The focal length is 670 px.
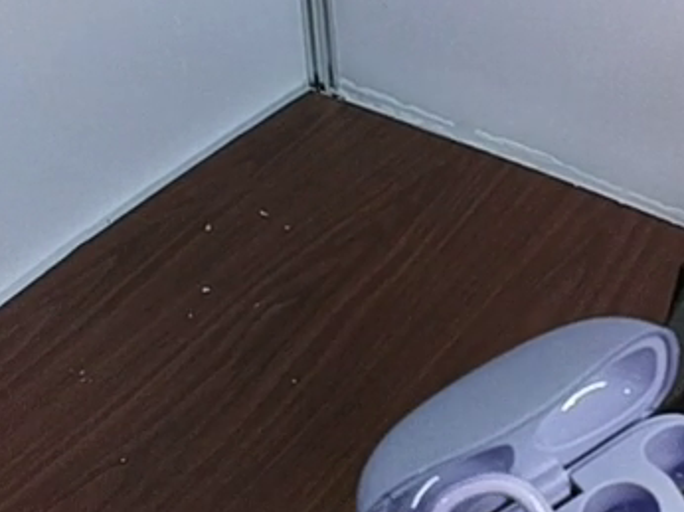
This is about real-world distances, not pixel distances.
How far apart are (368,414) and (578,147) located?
406 millimetres

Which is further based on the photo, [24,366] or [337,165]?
[337,165]

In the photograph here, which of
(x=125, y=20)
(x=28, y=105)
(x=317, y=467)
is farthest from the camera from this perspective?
(x=125, y=20)

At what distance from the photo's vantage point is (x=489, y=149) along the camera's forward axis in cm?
75.4

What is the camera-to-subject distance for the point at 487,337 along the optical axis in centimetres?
53.5

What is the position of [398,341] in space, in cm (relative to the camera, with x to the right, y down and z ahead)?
(4.6, 7.0, 54.3)

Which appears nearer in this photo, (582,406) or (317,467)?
(582,406)

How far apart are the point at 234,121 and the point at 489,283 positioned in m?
0.406

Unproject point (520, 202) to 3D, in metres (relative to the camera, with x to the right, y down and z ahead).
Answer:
(0.181, -0.053, 0.655)

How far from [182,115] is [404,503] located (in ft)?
2.329

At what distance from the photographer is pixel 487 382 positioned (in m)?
0.107

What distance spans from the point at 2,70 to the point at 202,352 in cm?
31.8

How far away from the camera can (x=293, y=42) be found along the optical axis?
0.845 m

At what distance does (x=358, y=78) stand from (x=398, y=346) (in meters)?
0.466

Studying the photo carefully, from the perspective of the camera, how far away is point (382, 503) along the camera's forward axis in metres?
0.097

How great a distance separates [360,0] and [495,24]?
0.196m

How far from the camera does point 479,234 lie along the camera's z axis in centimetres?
62.7

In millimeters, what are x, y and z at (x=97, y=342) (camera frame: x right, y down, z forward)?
(-219, 79, 568)

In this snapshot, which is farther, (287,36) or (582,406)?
(287,36)

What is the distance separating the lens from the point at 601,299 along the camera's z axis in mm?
549

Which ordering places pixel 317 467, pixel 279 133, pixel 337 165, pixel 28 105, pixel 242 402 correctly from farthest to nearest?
pixel 279 133 > pixel 337 165 > pixel 28 105 > pixel 242 402 > pixel 317 467

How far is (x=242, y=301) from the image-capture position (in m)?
0.591

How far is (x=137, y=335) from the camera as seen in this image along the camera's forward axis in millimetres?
574
